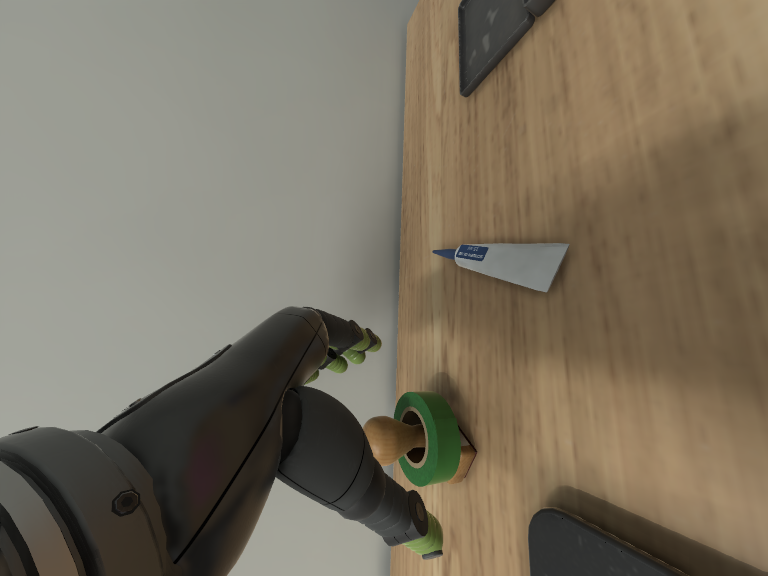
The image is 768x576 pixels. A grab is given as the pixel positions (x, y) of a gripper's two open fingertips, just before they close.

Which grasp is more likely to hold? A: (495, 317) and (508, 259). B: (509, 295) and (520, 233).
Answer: B

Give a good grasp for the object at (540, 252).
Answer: [[497, 294], [516, 227]]

